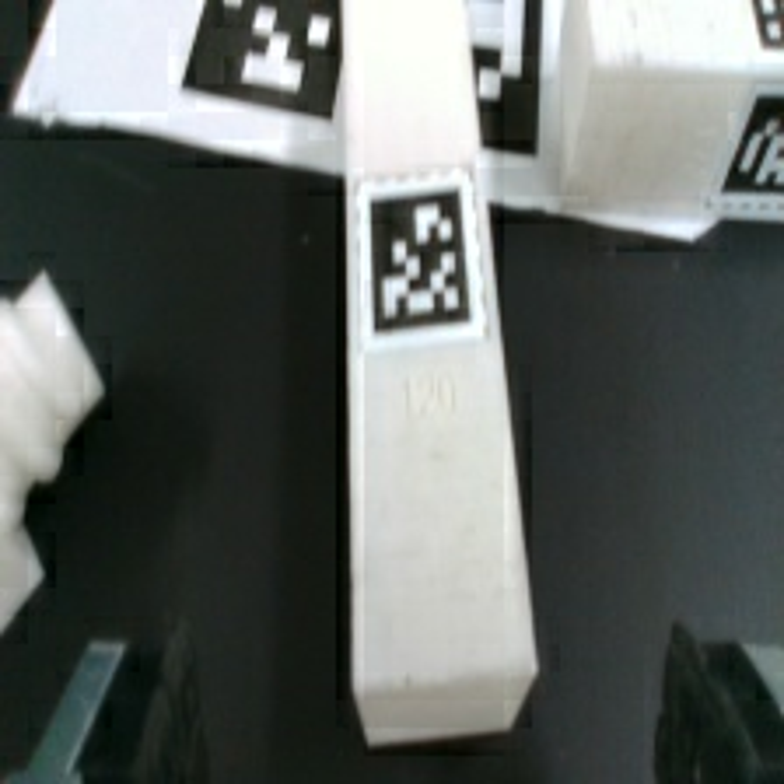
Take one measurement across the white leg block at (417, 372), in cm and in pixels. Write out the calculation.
Actual size: about 3.0 cm
Opposite edges: (347, 374), (501, 371)
Size in pixels = sqrt((501 - 347)^2 + (374 - 371)^2) = 154 px
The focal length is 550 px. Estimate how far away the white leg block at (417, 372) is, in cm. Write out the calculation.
Depth = focal length * actual size / size in pixels = 550 * 3.0 / 154 = 10.7 cm
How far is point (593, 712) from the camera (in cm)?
11.6
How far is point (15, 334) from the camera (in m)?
0.117
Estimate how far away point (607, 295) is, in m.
0.145
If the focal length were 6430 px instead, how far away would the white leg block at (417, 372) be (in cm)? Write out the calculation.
Depth = focal length * actual size / size in pixels = 6430 * 3.0 / 154 = 125.3 cm
